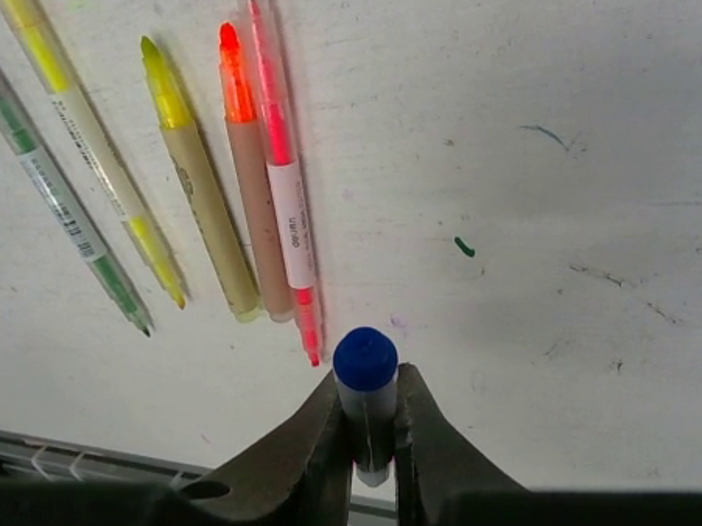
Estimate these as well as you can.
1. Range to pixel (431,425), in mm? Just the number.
100
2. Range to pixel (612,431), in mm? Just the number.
208
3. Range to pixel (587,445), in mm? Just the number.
218
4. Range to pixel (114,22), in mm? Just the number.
194
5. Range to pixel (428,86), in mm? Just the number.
162
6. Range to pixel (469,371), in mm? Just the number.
220
